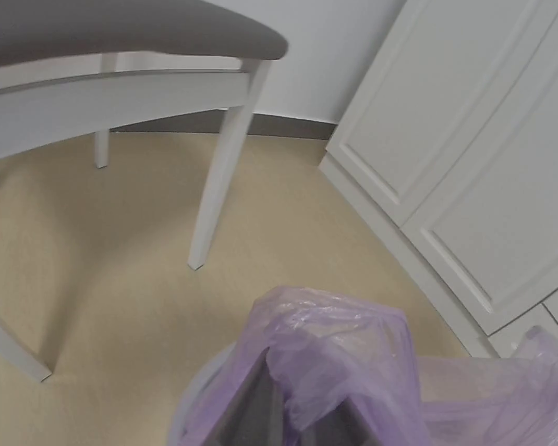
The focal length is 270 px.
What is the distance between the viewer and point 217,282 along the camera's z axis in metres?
0.530

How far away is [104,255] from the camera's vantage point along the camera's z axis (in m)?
0.464

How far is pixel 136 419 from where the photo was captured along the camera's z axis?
312 millimetres

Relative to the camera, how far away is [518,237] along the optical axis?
0.509 m

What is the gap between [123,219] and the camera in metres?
0.536

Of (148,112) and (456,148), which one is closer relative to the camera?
(148,112)

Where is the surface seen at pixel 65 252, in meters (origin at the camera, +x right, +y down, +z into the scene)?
(-0.403, 0.060, 0.430)

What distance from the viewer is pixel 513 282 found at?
52.7 centimetres

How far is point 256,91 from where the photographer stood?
11.95 inches

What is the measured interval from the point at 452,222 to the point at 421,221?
0.092 metres

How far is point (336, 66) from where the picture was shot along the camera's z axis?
0.950 metres

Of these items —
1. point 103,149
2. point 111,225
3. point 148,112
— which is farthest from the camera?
point 103,149

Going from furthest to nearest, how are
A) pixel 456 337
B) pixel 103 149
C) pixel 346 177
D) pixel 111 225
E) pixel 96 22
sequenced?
pixel 346 177
pixel 456 337
pixel 103 149
pixel 111 225
pixel 96 22

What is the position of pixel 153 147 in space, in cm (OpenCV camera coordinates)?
(-37.0, -21.9, 73.4)

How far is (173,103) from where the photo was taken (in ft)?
0.708

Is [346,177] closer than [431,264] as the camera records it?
No

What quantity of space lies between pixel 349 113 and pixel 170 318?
80.2 cm

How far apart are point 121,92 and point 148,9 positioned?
0.208 ft

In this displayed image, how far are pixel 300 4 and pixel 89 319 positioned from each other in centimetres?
96.9

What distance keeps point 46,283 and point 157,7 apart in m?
0.477

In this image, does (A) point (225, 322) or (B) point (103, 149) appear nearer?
(A) point (225, 322)

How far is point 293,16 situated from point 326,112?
1.550 ft

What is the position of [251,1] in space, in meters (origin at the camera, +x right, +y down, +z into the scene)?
(-0.081, -0.621, 0.618)
